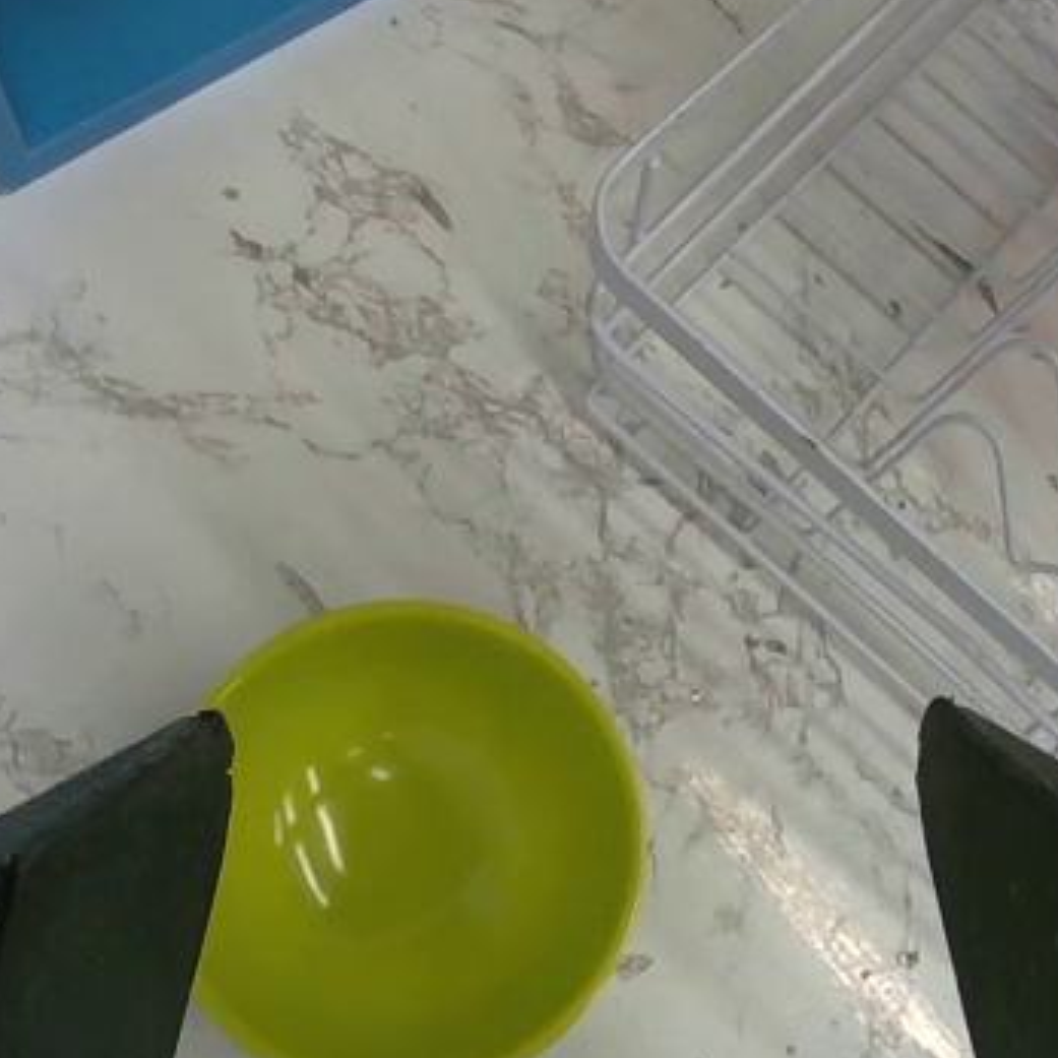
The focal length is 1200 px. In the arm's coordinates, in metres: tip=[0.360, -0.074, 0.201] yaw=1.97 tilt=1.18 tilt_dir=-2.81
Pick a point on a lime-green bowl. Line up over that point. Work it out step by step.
Lime-green bowl: at (428, 891)
Going straight down, the gripper lands at: (478, 852)
Gap right in the picture ≈ -0.013 m
Gap up in the picture ≈ -0.010 m
Picture right, in the arm's axes = (cos(yaw), sin(yaw)) = (cos(1.97), sin(1.97)) = (-0.389, 0.921)
Picture up, in the arm's axes = (-sin(yaw), cos(yaw)) = (-0.921, -0.389)
Move = gap right · picture right + gap up · picture up = -0.013 · (-0.389, 0.921) + (-0.010) · (-0.921, -0.389) = (0.014, -0.008) m
Target = tip + move = (0.360, -0.074) + (0.014, -0.008) = (0.374, -0.082) m
Length of the move = √(0.014² + (-0.008)²) = 0.016 m
Lined up to begin with (within 0.02 m)? 0.016 < 0.02, so yes
